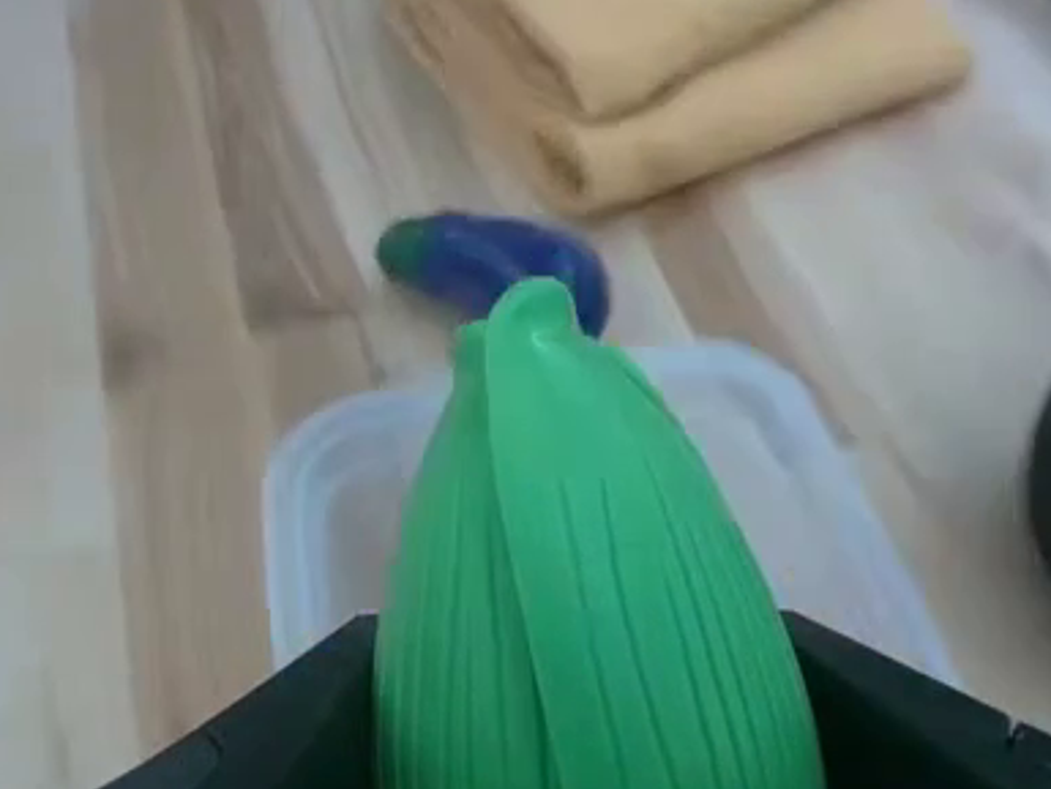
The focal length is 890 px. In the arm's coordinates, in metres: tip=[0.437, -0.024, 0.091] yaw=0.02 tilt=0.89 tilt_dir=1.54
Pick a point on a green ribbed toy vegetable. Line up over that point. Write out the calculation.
Green ribbed toy vegetable: pixel (601, 711)
Spot straight below the gripper: (577, 646)
Gap right in the image ≈ -0.002 m
Gap up in the image ≈ -0.017 m
Image right, in the arm's axes = (cos(yaw), sin(yaw)) = (cos(0.02), sin(0.02)) = (1.000, 0.020)
Image up, in the arm's axes = (-sin(yaw), cos(yaw)) = (-0.020, 1.000)
Move = gap right × image right + gap up × image up = -0.002 × (1.000, 0.020) + (-0.017) × (-0.020, 1.000) = (-0.002, -0.017) m
Goal = tip + move = (0.437, -0.024) + (-0.002, -0.017) = (0.435, -0.041) m
Length of the move = √((-0.002)² + (-0.017)²) = 0.017 m
Already lined up (within 0.02 m)? 0.017 < 0.02, so yes
